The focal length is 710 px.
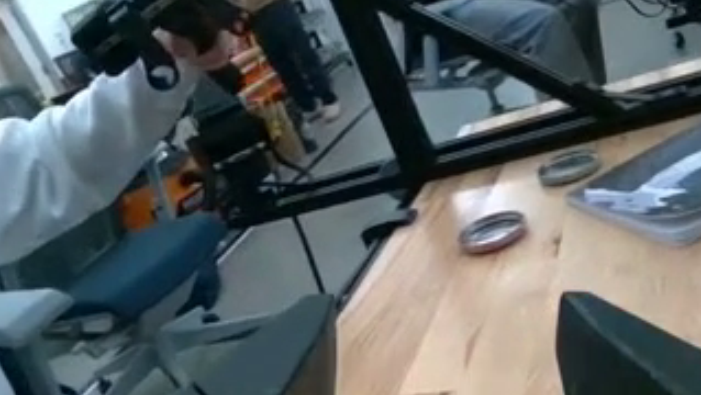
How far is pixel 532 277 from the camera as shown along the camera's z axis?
528mm

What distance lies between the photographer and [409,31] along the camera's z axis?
0.752 meters

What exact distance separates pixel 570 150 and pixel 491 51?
130mm

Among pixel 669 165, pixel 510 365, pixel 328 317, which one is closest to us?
pixel 328 317

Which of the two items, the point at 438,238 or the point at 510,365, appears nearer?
the point at 510,365

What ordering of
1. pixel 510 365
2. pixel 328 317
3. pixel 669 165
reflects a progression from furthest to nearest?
pixel 669 165
pixel 510 365
pixel 328 317

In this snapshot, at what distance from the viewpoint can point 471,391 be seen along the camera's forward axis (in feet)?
1.415

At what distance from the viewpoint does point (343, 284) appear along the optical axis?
0.676 meters

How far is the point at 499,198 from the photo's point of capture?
27.00 inches

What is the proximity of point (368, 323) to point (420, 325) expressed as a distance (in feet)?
0.171

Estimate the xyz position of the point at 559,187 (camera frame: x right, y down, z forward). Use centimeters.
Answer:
(19.4, -0.9, 65.2)

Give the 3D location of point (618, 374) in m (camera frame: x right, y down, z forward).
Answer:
(0.032, 0.021, 0.083)

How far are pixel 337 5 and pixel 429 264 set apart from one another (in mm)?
309

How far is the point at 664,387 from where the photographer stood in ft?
0.238

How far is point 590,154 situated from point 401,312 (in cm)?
26.1

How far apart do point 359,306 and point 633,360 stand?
0.527m

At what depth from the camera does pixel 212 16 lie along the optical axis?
1.841ft

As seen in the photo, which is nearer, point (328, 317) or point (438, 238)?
point (328, 317)

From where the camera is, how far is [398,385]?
472 mm

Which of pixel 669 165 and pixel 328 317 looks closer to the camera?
pixel 328 317

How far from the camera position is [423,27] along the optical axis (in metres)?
0.744

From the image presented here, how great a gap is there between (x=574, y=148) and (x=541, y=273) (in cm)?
24.3

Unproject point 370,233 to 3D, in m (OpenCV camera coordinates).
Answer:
(0.022, 0.038, 0.742)
